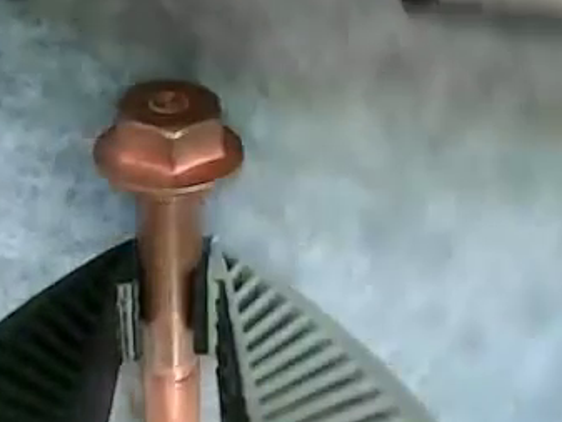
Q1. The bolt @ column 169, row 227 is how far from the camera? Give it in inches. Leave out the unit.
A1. 4.3

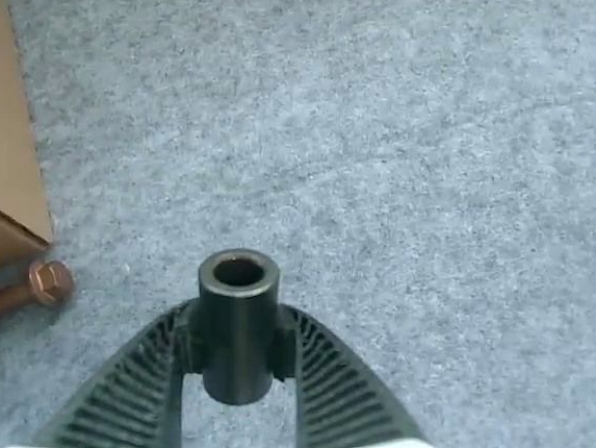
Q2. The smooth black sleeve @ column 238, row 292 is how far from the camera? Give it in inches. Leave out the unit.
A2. 4.1

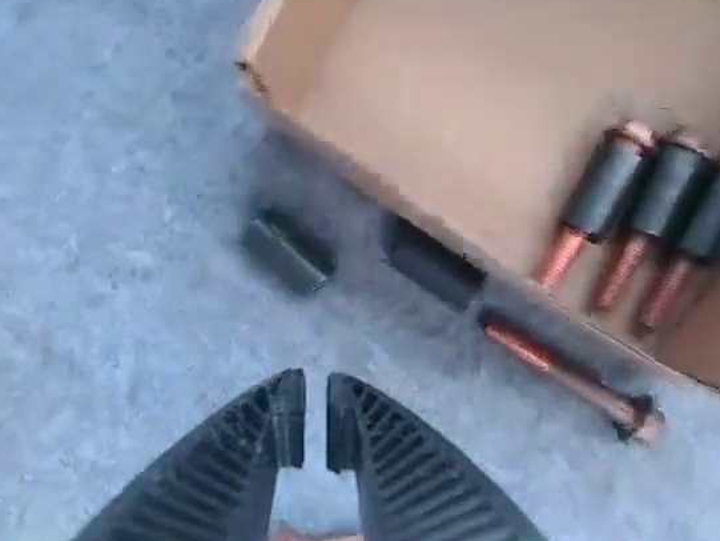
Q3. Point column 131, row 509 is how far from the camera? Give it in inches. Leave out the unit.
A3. 3.3

